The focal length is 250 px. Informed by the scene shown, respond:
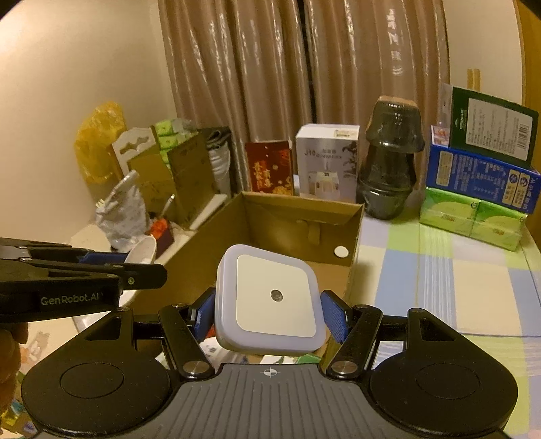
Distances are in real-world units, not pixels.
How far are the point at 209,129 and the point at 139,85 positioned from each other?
0.657 meters

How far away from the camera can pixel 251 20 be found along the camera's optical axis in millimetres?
1116

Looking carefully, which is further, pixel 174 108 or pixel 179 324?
pixel 174 108

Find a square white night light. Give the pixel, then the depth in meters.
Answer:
(271, 299), 0.120 meters

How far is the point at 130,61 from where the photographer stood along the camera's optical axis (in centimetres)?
125.8

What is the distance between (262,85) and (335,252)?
134.7 centimetres

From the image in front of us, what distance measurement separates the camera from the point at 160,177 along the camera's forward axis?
1.077m

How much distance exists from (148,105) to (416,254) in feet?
6.239

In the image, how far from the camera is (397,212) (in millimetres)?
521

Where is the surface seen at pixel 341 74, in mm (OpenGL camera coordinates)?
(416, 922, -1210)

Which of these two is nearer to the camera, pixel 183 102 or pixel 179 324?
pixel 179 324

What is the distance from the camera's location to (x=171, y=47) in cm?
137.0

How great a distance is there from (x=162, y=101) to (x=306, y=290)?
6.694 ft

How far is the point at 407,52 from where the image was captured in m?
0.918

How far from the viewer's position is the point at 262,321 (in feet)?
0.363

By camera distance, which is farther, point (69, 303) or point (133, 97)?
point (133, 97)

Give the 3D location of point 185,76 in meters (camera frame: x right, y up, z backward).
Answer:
(-0.627, 1.168, -1.539)

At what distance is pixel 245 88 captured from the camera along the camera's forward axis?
54.98 inches
